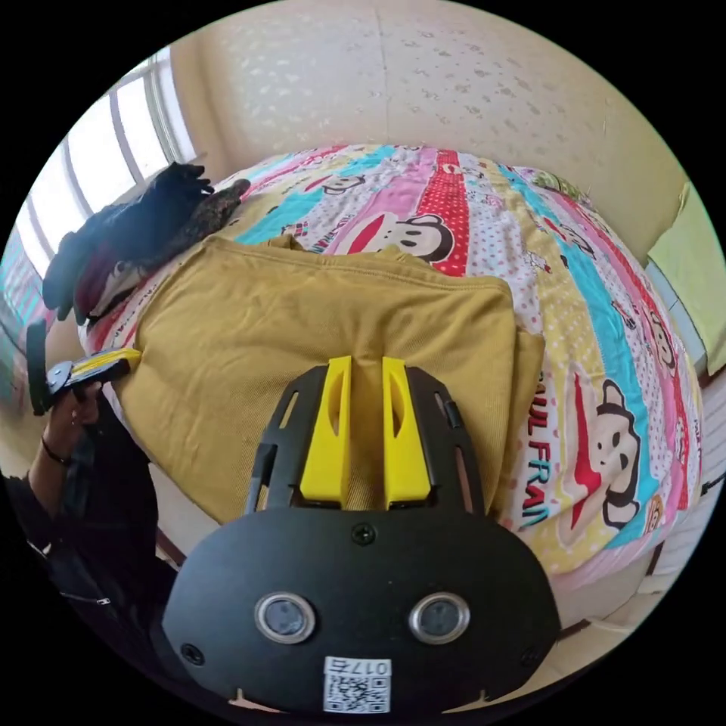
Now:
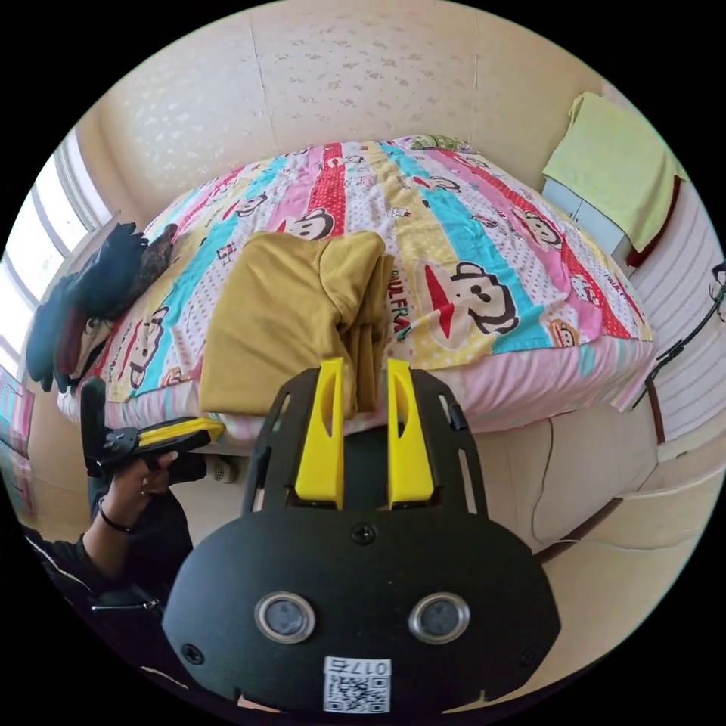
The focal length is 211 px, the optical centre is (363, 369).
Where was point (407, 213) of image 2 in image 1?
[548, 268]
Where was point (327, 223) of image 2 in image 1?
[443, 240]
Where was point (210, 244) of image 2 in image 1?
[278, 216]
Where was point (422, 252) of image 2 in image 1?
[570, 347]
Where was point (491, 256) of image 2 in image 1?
[630, 378]
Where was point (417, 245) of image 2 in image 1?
[564, 330]
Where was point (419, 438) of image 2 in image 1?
moved
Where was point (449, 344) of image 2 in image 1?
[567, 539]
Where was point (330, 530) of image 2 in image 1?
on the gripper
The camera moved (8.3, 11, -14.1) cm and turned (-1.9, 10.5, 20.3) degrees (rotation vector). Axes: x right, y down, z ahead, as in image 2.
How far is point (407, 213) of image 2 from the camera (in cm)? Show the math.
Same point in image 1: (548, 268)
Lens distortion: too large to triangulate
Depth ≈ 45.1 cm
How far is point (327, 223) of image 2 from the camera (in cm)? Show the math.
Same point in image 1: (443, 240)
Lens distortion: too large to triangulate
Depth ≈ 44.1 cm
